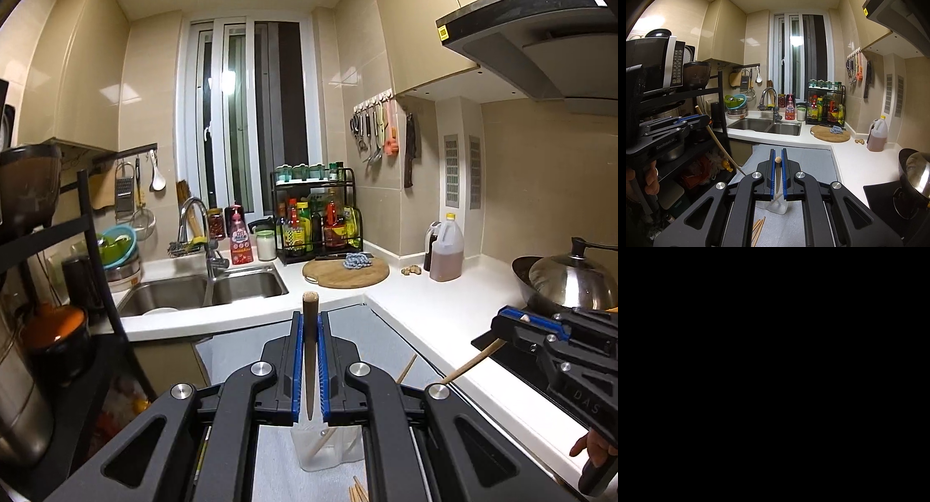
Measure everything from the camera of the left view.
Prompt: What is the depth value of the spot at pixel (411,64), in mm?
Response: 652 mm

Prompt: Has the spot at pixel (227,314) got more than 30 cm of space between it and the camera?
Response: yes

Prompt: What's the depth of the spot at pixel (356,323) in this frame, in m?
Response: 0.738 m

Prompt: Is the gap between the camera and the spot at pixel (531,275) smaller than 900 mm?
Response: yes

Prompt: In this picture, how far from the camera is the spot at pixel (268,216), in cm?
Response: 135.5 cm

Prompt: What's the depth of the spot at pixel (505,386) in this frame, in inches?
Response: 13.7 in

